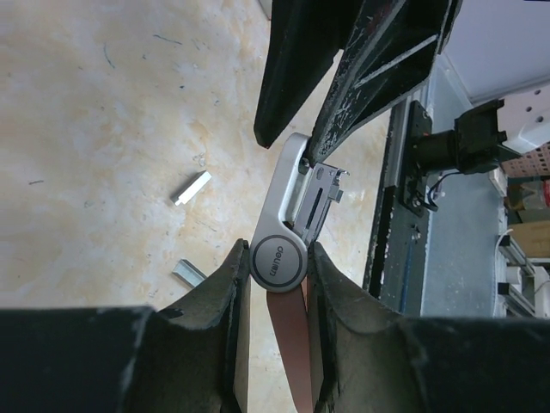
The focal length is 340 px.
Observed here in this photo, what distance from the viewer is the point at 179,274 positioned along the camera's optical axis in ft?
0.851

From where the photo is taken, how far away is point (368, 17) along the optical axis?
0.121 metres

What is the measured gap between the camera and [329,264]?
113 mm

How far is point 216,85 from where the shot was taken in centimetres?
30.3

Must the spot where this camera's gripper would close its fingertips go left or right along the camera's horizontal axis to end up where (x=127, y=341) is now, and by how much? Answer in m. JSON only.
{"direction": "left", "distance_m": 0.017}

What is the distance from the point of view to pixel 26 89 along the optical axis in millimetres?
204

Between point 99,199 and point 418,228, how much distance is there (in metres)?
0.467

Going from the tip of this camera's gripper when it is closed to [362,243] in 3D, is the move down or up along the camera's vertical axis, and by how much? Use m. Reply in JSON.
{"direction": "down", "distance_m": 0.028}

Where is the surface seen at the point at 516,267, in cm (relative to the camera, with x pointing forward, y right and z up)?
(87.6, 62.4, -15.8)

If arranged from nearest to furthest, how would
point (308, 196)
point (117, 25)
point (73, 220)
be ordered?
point (308, 196)
point (73, 220)
point (117, 25)

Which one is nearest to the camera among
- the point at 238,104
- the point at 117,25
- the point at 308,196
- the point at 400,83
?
the point at 308,196

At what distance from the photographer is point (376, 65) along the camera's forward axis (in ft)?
0.457

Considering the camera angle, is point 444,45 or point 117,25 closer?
point 444,45

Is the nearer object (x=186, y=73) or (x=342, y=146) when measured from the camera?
(x=186, y=73)

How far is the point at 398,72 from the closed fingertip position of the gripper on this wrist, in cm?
10.1

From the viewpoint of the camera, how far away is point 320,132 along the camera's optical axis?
133mm

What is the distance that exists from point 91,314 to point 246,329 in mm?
83

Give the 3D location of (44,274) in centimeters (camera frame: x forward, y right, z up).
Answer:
(20.2, -14.3, -4.1)

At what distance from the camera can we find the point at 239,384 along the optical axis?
0.089 metres

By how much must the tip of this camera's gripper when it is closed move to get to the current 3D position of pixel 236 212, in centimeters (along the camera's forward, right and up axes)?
(15.6, -4.0, 1.5)

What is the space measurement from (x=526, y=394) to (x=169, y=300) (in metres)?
0.254

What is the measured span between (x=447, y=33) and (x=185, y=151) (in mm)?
200

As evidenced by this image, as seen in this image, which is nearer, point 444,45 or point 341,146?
point 444,45

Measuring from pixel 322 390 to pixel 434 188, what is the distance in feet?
1.865

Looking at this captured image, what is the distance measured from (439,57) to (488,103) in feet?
0.991

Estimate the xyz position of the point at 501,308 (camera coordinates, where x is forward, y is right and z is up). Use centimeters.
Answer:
(79.9, 53.4, -24.4)

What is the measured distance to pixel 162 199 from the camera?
0.258 metres
